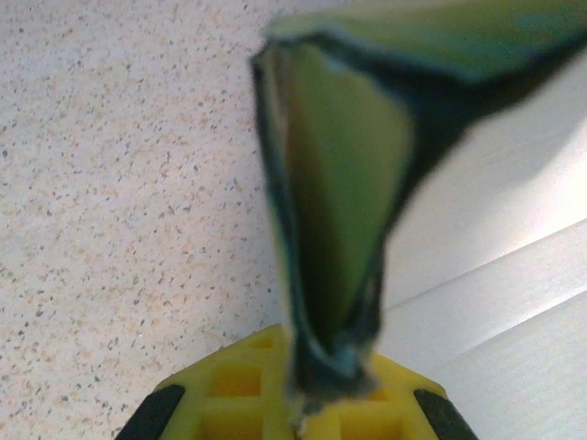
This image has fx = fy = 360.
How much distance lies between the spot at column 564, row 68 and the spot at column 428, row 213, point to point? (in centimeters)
I'd say 13.6cm.
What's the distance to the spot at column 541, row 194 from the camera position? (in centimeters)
Somewhere near 18.7cm.
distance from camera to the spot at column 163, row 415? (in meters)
It's roughly 0.055m from the lens.
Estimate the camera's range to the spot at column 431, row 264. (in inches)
Looks like 6.9in.
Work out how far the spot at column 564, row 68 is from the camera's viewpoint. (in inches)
Somewhere near 8.5in.
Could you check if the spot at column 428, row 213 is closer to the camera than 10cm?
no
